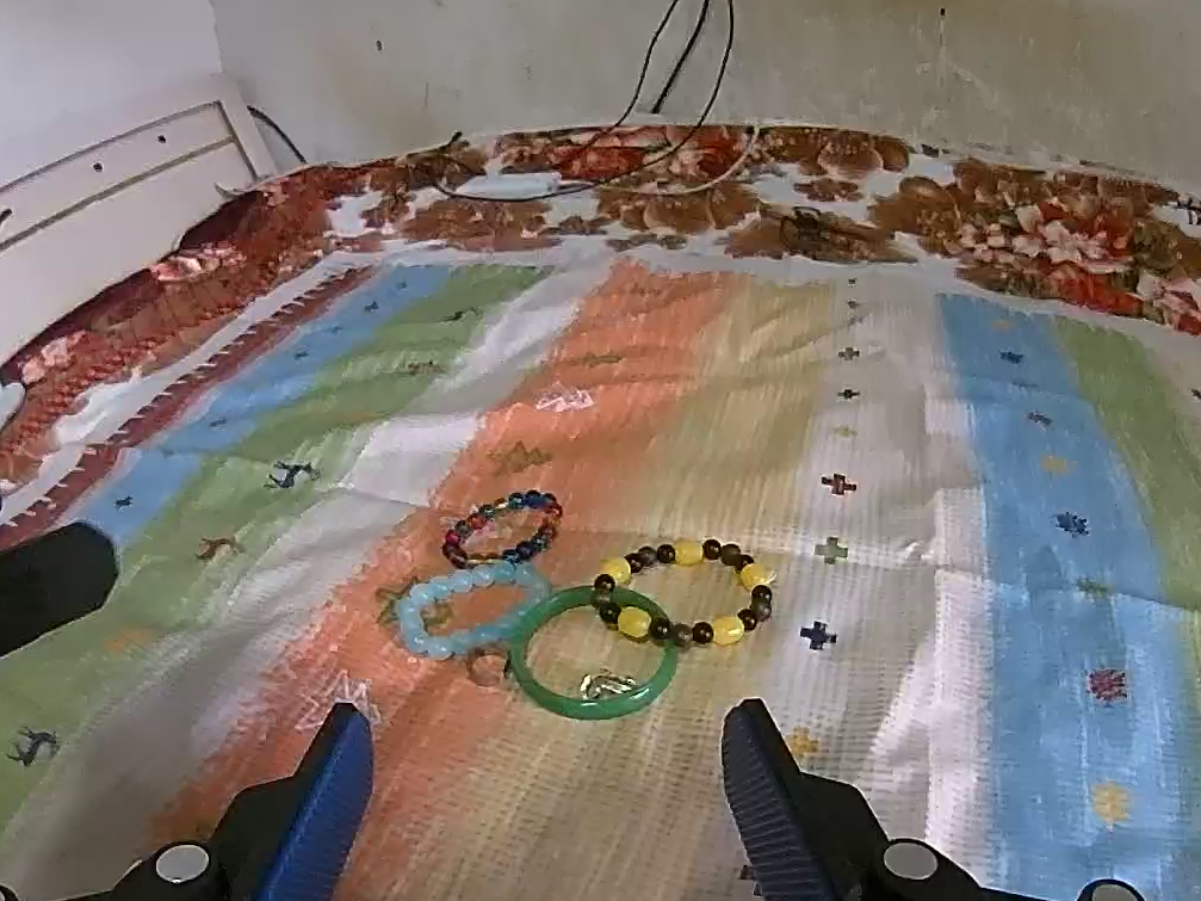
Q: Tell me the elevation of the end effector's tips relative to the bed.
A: 12.8 cm.
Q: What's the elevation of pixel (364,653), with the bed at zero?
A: 0.0 cm.
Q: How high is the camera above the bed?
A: 23.8 cm.
